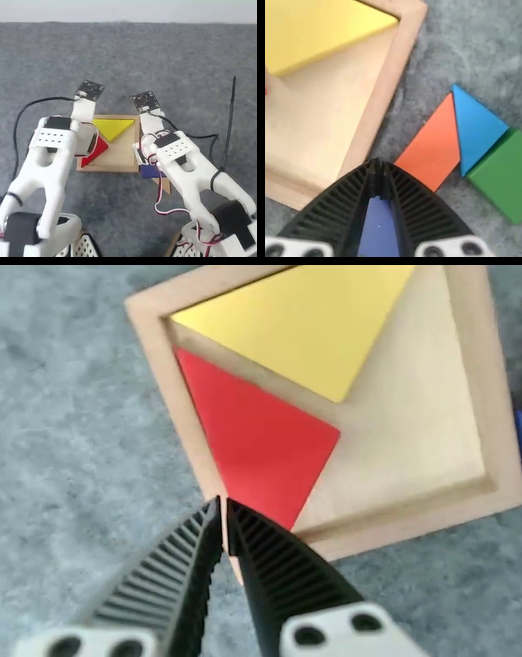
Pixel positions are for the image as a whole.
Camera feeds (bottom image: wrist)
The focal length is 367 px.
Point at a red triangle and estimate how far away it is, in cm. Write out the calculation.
Location: (261, 446)
Endpoints: (217, 469), (260, 388)
Size in the image = √((260 - 217)² + (469 - 388)²) = 92 px
Real size ≈ 3.6 cm
Distance = focal length × real size / size in the image = 367 × 3.6 / 92 = 14.4 cm
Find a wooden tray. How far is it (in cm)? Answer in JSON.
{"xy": [155, 338], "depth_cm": 13.5}
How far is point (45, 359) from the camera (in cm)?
14.5
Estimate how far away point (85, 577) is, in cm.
16.9
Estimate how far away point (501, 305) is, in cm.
13.7
